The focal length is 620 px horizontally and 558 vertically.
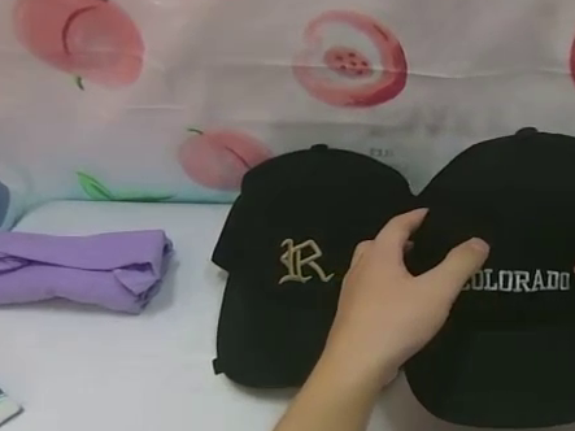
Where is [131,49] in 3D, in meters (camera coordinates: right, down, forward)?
(-0.121, -0.149, 0.590)

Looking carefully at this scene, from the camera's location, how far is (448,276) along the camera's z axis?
36.4 centimetres

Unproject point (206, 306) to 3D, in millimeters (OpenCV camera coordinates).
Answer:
(-72, 94, 605)

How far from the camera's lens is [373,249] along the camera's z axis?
0.396 m

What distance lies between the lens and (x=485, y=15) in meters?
0.495

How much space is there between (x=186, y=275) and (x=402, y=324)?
1.111 ft

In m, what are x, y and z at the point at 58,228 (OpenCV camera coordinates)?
(-0.224, 0.020, 0.718)

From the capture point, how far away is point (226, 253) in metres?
0.597

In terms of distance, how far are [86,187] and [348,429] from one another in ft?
1.672

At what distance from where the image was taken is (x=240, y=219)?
59.8cm

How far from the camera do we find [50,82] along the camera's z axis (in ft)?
2.101

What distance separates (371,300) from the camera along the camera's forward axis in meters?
0.356

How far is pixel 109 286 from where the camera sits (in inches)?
23.39

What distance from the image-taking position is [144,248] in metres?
0.604

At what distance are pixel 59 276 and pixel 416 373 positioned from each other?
343 millimetres
